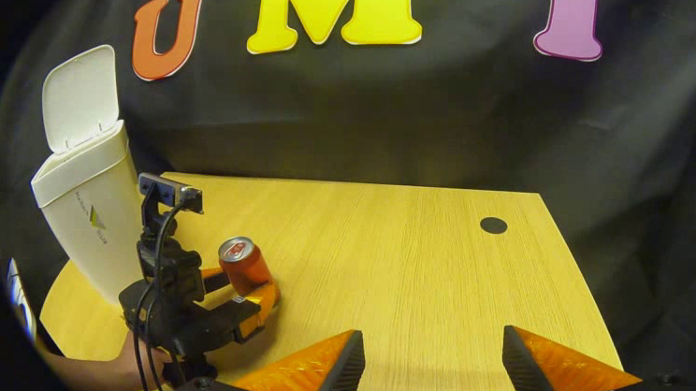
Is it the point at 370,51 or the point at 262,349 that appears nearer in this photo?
the point at 262,349

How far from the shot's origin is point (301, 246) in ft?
1.712

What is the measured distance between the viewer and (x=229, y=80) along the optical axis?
599 mm

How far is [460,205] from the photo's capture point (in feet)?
1.943

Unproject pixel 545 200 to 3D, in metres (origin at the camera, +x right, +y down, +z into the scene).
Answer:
(0.455, 0.013, 0.587)

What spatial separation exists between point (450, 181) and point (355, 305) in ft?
1.272

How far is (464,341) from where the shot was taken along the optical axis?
313 millimetres

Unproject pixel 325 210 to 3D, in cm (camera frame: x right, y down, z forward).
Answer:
(-4.8, 3.5, 61.5)

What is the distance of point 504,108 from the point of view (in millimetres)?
496

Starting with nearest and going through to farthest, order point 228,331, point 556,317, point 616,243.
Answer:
point 228,331
point 556,317
point 616,243

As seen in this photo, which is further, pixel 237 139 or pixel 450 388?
pixel 237 139

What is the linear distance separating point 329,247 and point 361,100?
0.316 m

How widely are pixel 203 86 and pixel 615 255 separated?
1.190 meters

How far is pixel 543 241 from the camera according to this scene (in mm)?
453

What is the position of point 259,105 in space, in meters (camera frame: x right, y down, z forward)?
(-0.204, -0.218, 0.614)

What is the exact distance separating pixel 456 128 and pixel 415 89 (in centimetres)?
12.3

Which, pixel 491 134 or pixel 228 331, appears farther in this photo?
pixel 491 134

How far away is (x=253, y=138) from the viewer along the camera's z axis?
26.25 inches

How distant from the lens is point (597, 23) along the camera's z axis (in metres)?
0.327

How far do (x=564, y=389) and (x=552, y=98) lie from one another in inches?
22.79

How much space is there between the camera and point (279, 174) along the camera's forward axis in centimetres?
71.6

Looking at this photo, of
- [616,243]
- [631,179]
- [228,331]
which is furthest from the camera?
[616,243]

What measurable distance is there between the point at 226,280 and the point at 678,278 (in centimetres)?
95.2
